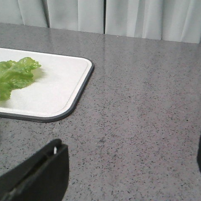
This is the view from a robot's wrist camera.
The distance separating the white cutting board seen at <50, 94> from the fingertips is 337 millimeters.
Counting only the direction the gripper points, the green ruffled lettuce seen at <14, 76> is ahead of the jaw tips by 312 millimeters.
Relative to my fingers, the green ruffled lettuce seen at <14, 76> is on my left.
